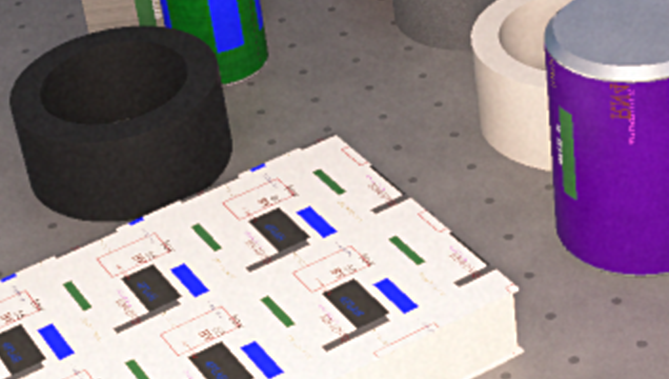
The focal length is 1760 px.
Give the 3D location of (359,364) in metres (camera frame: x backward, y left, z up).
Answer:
(-0.706, -0.010, -0.070)

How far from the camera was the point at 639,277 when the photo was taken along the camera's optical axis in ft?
2.56

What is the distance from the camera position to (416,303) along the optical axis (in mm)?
732

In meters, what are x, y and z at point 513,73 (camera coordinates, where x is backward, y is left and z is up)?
(-0.838, -0.084, 0.055)

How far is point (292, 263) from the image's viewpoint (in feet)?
2.50

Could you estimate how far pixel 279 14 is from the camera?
39.51 inches

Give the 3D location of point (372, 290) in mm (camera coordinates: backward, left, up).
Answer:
(-742, -16, -42)

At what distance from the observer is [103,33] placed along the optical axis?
91.4 cm

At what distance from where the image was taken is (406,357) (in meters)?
0.72

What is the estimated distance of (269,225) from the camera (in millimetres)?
786

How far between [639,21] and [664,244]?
9.7 centimetres

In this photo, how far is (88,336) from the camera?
29.06 inches

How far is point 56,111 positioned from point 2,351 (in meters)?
0.20

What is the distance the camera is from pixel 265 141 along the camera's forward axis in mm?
901
